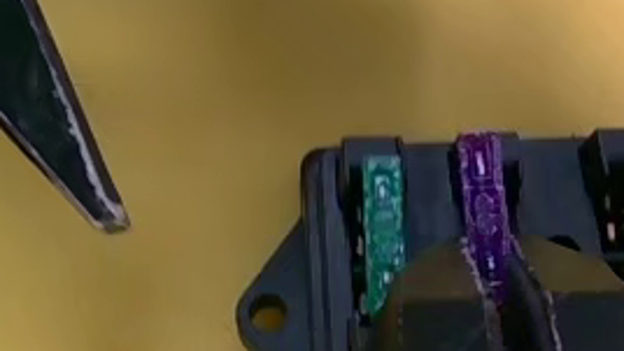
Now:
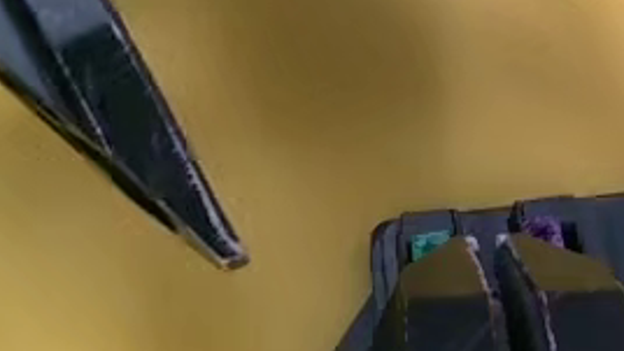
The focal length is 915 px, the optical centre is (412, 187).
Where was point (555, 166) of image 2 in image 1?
[495, 104]
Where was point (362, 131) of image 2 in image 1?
[310, 54]
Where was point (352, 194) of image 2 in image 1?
[295, 114]
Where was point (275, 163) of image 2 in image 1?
[223, 78]
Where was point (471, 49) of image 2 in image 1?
out of view
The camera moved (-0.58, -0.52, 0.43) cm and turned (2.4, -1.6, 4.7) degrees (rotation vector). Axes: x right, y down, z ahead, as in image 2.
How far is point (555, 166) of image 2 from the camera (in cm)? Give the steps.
Match in image 1: (495, 104)
Lens distortion: small
Corrected for the turn = (495, 104) rotated by (-2.4, 1.6, -4.7) degrees = (515, 135)
Disparity in x = 515 − 555 = -40 px
Pixels from centre = 515 − 412 = 103 px
Depth = (focal length × move right − pixels from centre × move ahead) ÷ disparity = (915 × (-0.58) − 103 × 0.43) ÷ (-40) = (-530.7 − 44.29) ÷ (-40) = -574.99 ÷ (-40) = 14.4 cm
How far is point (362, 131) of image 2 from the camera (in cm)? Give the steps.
Match in image 1: (310, 54)
Lens distortion: small
Corrected for the turn = (310, 54) rotated by (-2.4, 1.6, -4.7) degrees = (327, 101)
Disparity in x = 327 − 362 = -35 px
Pixels from centre = 327 − 412 = -85 px
Depth = (focal length × move right − pixels from centre × move ahead) ÷ disparity = (915 × (-0.58) − (-85) × 0.43) ÷ (-35) = (-530.7 − (-36.55)) ÷ (-35) = -494.15 ÷ (-35) = 14.1 cm
